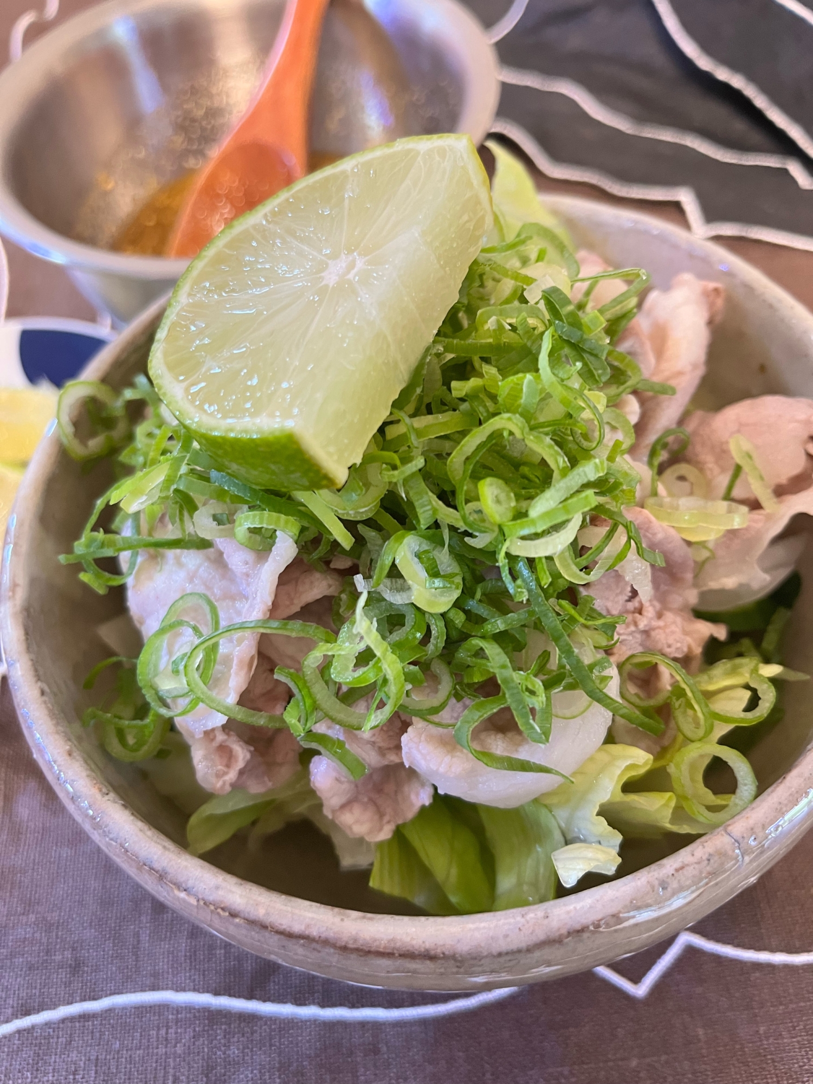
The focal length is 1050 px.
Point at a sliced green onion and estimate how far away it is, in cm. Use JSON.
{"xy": [697, 789], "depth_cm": 16.1}
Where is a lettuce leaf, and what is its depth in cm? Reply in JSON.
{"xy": [615, 804], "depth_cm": 16.2}
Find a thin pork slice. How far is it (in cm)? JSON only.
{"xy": [227, 593], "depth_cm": 16.8}
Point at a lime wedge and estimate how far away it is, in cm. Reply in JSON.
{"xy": [322, 308], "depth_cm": 15.2}
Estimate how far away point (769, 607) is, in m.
0.188
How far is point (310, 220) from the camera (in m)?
0.162
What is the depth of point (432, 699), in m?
0.155
